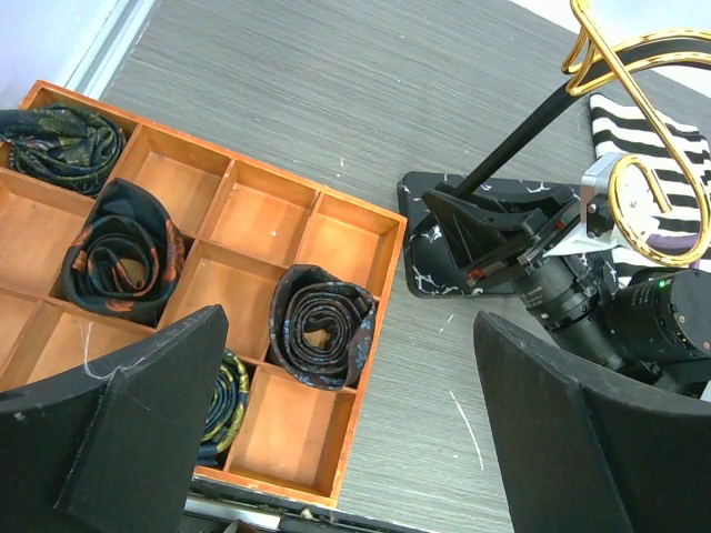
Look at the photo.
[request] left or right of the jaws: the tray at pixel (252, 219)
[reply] left
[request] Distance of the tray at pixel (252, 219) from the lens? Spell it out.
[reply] forty-three centimetres
